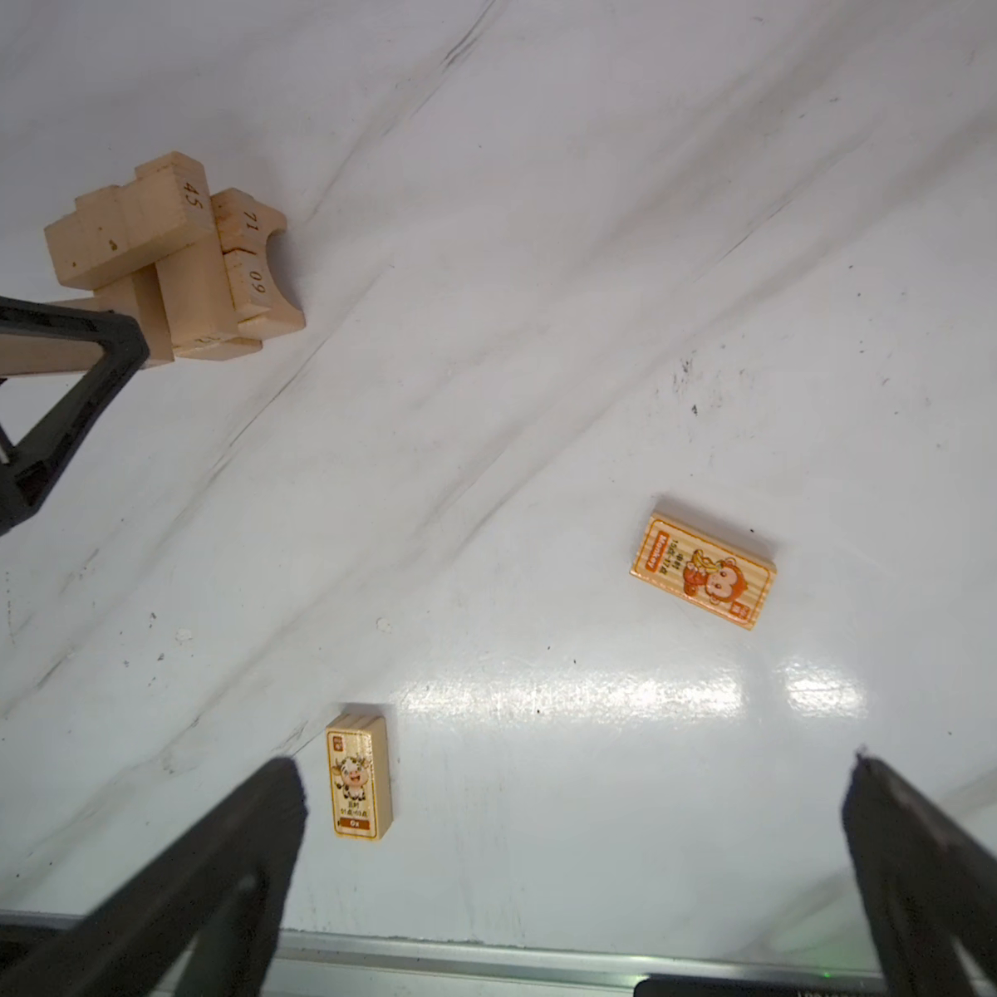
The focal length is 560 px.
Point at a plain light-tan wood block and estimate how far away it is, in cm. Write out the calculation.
Position in the image: (133, 223)
Opposite edges: (50, 256), (206, 190)
Apparent span = √((206 − 50)² + (256 − 190)²) = 169 px
Real span ≈ 7.7 cm
Depth = focal length × real span / apparent span = 560 × 7.7 / 169 = 25.5 cm
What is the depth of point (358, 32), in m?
0.281
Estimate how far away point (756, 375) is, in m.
0.253
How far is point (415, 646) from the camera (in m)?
0.306
